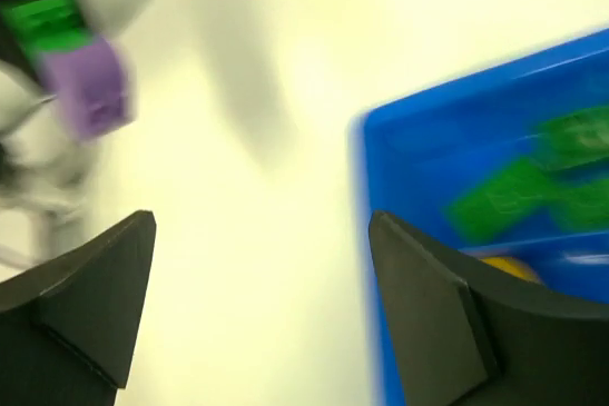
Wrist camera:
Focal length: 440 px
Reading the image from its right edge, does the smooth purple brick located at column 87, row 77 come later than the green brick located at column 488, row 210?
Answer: Yes.
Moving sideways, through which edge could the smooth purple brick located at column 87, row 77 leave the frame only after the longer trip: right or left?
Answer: Right.
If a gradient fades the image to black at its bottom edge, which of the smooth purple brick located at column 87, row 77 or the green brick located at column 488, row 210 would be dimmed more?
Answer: The green brick.
